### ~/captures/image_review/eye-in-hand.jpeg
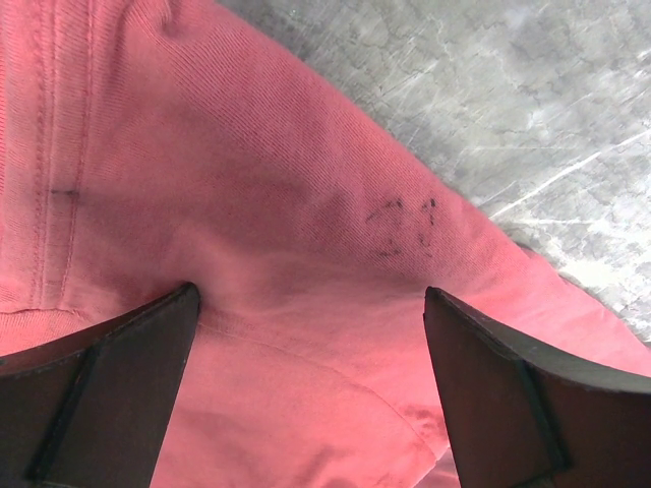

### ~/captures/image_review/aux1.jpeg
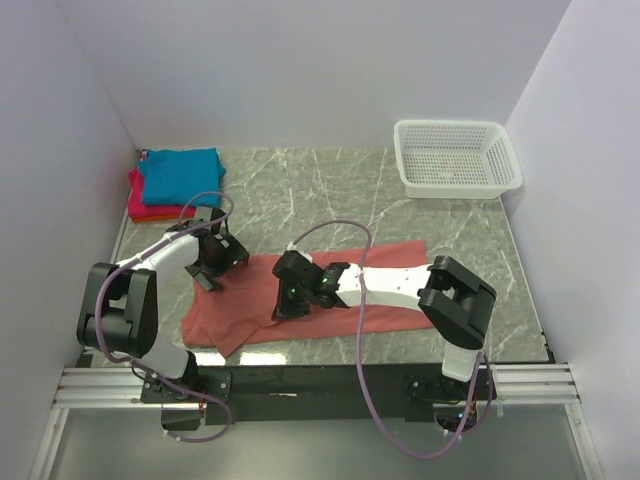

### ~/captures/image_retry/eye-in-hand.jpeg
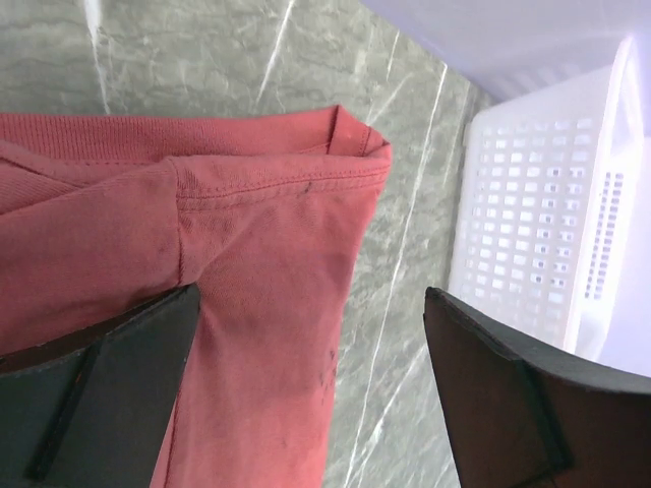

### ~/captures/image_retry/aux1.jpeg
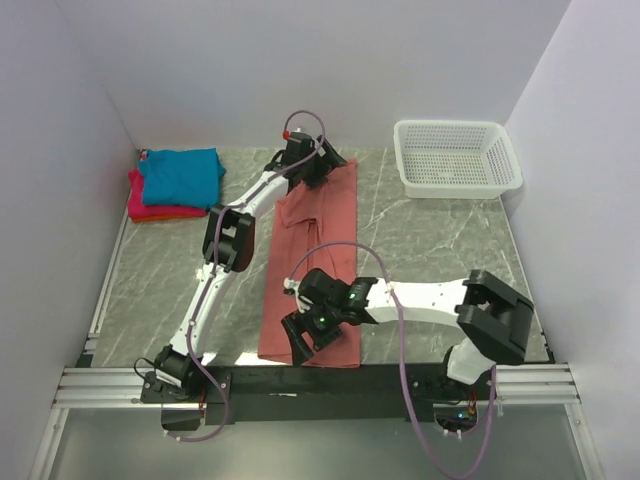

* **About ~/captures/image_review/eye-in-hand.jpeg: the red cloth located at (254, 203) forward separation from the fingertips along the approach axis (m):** 0.007
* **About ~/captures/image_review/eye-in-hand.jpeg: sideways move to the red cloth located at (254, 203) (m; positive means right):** -0.016
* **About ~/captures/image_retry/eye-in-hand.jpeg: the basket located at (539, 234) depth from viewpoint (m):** 0.267
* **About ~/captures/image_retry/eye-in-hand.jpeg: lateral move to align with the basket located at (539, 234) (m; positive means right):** 0.150
